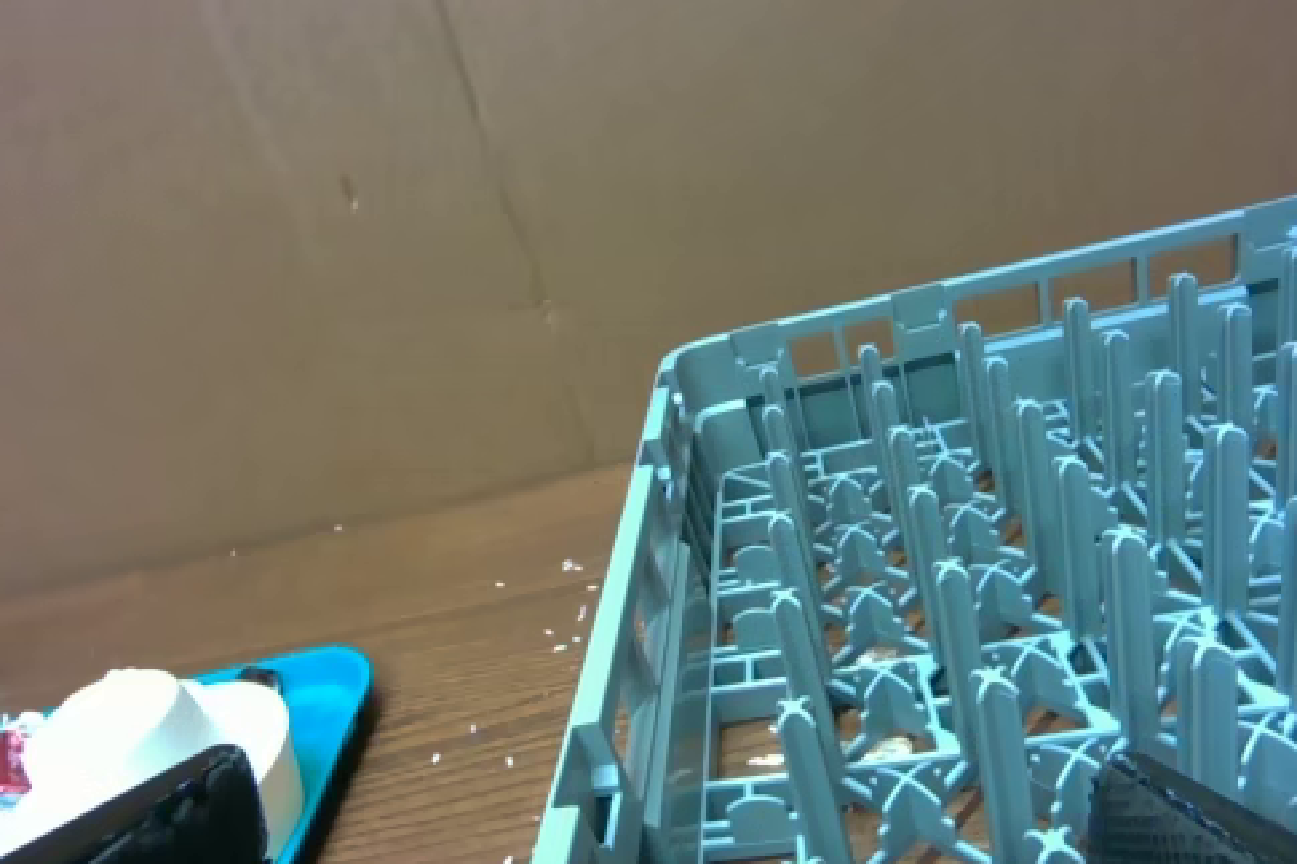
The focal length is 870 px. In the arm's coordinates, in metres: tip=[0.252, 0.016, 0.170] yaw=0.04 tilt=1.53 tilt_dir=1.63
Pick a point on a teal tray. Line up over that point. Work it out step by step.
Teal tray: at (324, 672)
Spot straight below the gripper: below the picture
Gap right in the picture ≈ -0.247 m
Gap up in the picture ≈ 0.302 m
Picture right, in the arm's axes = (cos(yaw), sin(yaw)) = (cos(0.04), sin(0.04)) = (0.999, 0.040)
Picture up, in the arm's axes = (-sin(yaw), cos(yaw)) = (-0.040, 0.999)
Move = gap right × picture right + gap up × picture up = -0.247 × (0.999, 0.040) + 0.302 × (-0.040, 0.999) = (-0.259, 0.292) m
Target = tip + move = (0.252, 0.016) + (-0.259, 0.292) = (-0.007, 0.308) m
Length of the move = √((-0.259)² + 0.292²) = 0.390 m
Lined up before moving (within 0.02 m)? 0.390 ≥ 0.02, so no
